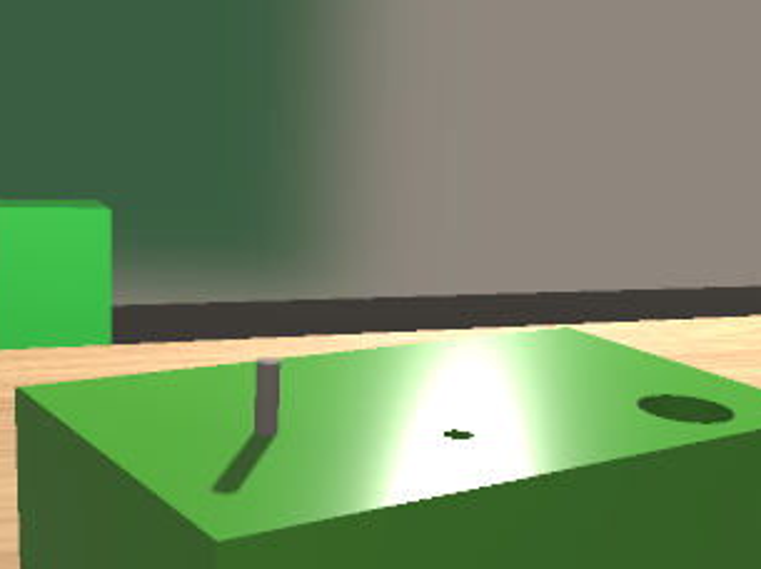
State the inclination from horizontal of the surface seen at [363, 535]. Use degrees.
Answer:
~90 deg
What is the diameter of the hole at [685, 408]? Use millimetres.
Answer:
~23 mm
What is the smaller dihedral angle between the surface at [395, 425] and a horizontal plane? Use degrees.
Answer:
~0 deg
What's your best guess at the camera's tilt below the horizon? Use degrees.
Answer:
~11 deg
